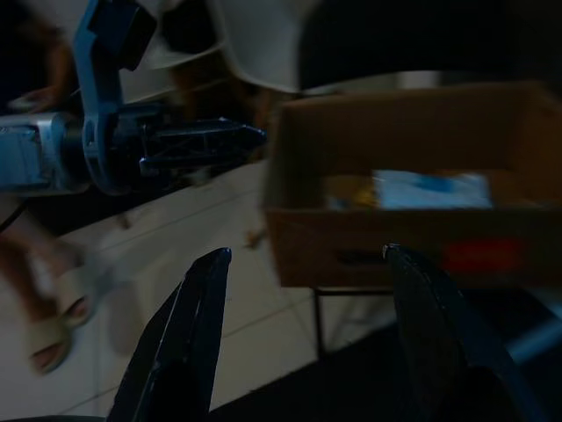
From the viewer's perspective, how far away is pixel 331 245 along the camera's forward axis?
47.5cm

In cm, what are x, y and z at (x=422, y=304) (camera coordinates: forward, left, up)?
(8.4, -3.4, -2.4)

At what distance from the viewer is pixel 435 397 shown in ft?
0.246

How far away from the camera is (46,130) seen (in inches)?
9.55

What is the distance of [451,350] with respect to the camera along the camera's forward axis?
0.071 m

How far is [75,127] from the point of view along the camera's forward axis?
0.820 ft

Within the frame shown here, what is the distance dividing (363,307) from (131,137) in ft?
2.421

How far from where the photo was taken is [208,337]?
80mm

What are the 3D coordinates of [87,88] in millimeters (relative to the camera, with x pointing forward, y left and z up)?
(236, 129, 77)

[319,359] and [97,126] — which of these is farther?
[319,359]

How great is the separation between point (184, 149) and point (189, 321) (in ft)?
0.577

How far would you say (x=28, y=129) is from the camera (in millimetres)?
243

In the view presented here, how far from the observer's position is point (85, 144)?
237 mm

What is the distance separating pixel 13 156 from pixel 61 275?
950 mm

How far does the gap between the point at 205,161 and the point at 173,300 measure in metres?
0.173

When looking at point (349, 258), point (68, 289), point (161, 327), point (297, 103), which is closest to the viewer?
point (161, 327)

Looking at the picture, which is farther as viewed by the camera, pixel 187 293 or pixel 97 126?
pixel 97 126

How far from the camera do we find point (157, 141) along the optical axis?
0.756 ft

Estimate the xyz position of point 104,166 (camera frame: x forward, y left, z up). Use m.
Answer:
(0.236, 0.118, 0.025)

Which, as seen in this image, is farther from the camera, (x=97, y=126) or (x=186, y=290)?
(x=97, y=126)

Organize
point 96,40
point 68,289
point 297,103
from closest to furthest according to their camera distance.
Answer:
point 96,40 → point 297,103 → point 68,289

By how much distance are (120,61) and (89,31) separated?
0.026m
